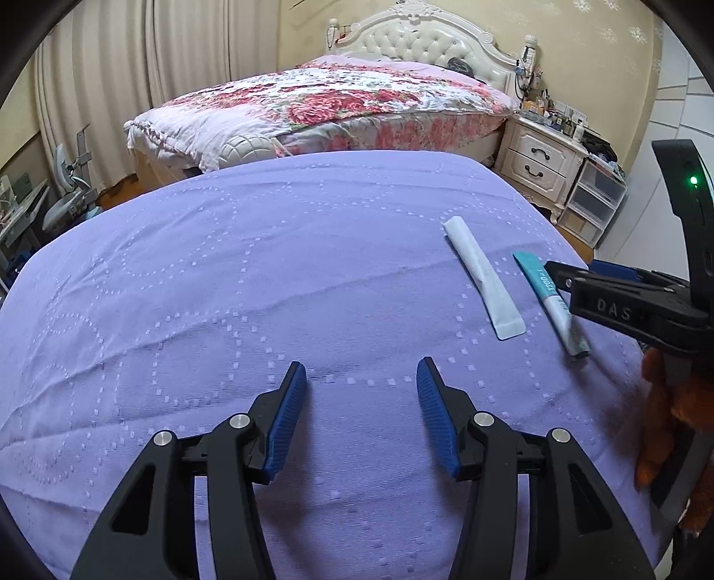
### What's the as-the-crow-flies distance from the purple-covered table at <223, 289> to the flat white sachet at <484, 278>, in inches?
6.4

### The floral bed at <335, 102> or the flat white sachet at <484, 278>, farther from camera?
floral bed

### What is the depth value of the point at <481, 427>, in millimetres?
72

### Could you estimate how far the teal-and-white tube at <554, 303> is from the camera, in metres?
0.148

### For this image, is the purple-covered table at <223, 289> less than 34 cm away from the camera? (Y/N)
Y.

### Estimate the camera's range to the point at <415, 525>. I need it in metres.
0.082

